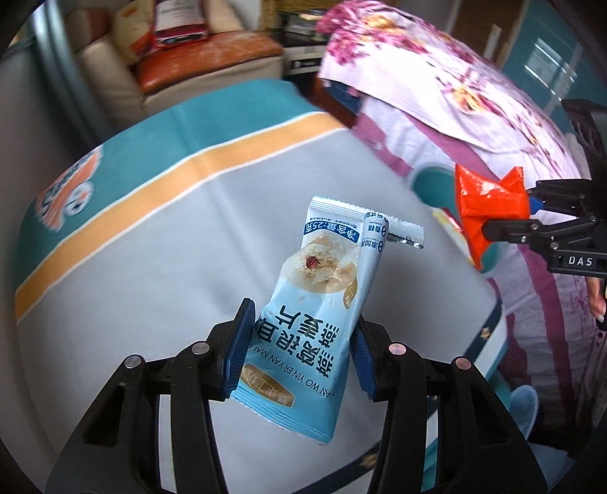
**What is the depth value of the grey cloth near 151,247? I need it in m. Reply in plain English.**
Looking through the camera, the grey cloth near 151,247 is about 0.203 m away.

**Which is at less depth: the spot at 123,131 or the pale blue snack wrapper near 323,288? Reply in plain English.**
Comparing how far the spot at 123,131 and the pale blue snack wrapper near 323,288 are from the camera, the nearer is the pale blue snack wrapper near 323,288.

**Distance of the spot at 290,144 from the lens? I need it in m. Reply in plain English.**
Seen from the camera, the spot at 290,144 lies at a depth of 0.276 m.

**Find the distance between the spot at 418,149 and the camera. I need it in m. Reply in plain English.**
The spot at 418,149 lies at roughly 0.504 m from the camera.

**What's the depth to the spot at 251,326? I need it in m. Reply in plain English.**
In camera coordinates, the spot at 251,326 has a depth of 0.103 m.

